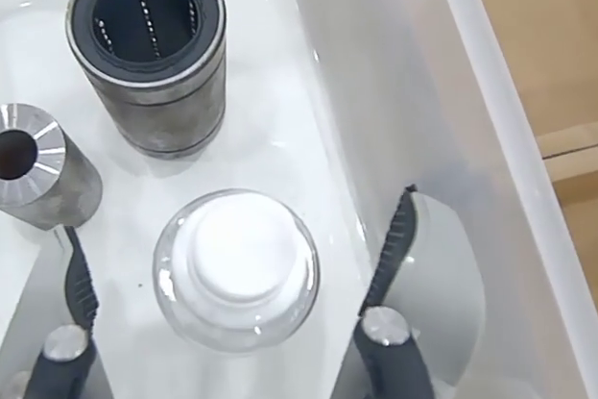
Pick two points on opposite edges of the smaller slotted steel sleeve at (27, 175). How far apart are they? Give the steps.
Real size ≈ 3.6 cm
Endpoints: (9, 214), (56, 119)
Apparent size = √((56 − 9)² + (214 − 119)²) = 106 px
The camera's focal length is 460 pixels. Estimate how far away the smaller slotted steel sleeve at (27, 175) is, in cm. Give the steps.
Depth = focal length × real size / apparent size = 460 × 3.6 / 106 = 15.6 cm
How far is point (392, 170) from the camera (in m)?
0.174
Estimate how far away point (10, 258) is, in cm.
20.0
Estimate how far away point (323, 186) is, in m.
0.208
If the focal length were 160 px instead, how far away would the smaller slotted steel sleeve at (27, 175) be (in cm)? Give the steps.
Depth = focal length × real size / apparent size = 160 × 3.6 / 106 = 5.4 cm
